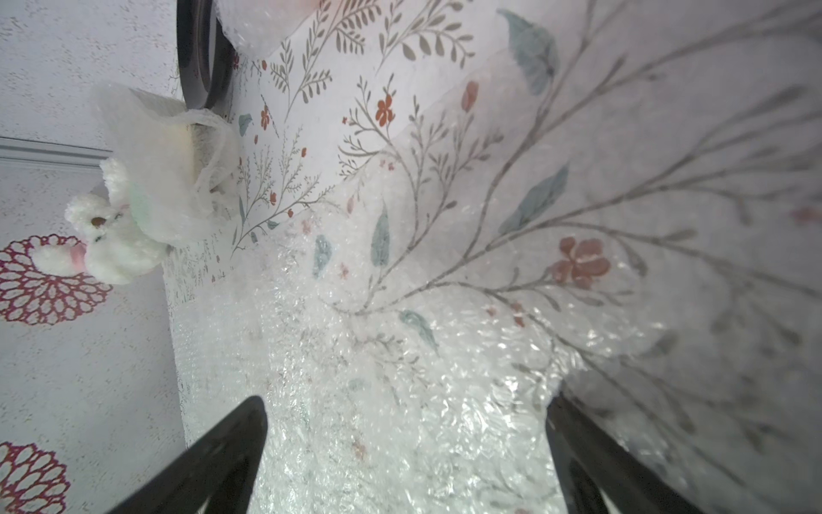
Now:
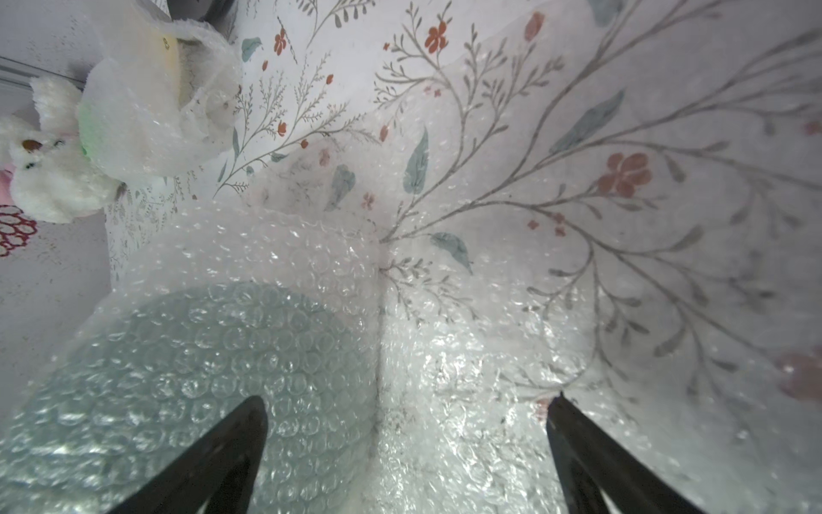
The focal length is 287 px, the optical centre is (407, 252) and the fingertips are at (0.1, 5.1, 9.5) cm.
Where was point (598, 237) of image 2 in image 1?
[559, 332]
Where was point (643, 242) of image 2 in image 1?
[609, 344]
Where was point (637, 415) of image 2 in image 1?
out of view
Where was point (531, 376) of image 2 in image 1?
[505, 481]
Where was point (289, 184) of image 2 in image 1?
[283, 251]
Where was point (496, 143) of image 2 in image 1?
[447, 220]
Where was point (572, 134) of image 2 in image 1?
[519, 214]
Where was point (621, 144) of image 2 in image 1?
[572, 227]
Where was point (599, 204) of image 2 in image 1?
[556, 295]
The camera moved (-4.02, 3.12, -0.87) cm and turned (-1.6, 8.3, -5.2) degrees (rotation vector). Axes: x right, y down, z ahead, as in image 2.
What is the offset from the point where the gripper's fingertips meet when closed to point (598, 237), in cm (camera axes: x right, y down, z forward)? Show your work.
In image 1: (559, 332)
Lens distortion: small
Without the rotation = (559, 332) rotated by (1.6, -8.3, 5.2) degrees = (502, 330)
Disparity in x = 502 − 598 = -96 px
Pixels from centre = 502 − 407 = 95 px
Depth = (focal length × move right − pixels from centre × move ahead) / disparity = (287 × (-4.02) − 95 × (-0.87)) / (-96) = (-1153.74 − (-82.65)) / (-96) = -1071.09 / (-96) = 11.2 cm
Right of the camera = (x − centre x) × depth / focal length = (598 − 407) × 11.2 / 287 = 7.5 cm
Down from the camera = (y − centre y) × depth / focal length = (237 − 252) × 11.2 / 287 = -0.6 cm
Offset = (right, down, depth) − fingertips = (7.5, -0.6, 11.2) − (0.1, 5.1, 9.5) = (7.4, -5.7, 1.7) cm
Between the fingers? no
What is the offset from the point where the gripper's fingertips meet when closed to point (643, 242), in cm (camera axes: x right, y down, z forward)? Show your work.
In image 1: (609, 344)
Lens distortion: small
Without the rotation = (609, 344) rotated by (1.6, -8.3, 5.2) degrees = (543, 343)
Disparity in y = 343 − 242 = 101 px
Pixels from centre = 343 − 252 = 91 px
Depth = (focal length × move down − pixels from centre × move ahead) / disparity = (287 × 3.12 − 91 × (-0.87)) / 101 = (895.44 − (-79.17)) / 101 = 974.61 / 101 = 9.6 cm
Right of the camera = (x − centre x) × depth / focal length = (643 − 407) × 9.6 / 287 = 7.9 cm
Down from the camera = (y − centre y) × depth / focal length = (242 − 252) × 9.6 / 287 = -0.3 cm
Offset = (right, down, depth) − fingertips = (7.9, -0.3, 9.6) − (0.1, 5.1, 9.5) = (7.8, -5.4, 0.1) cm
Between the fingers? no
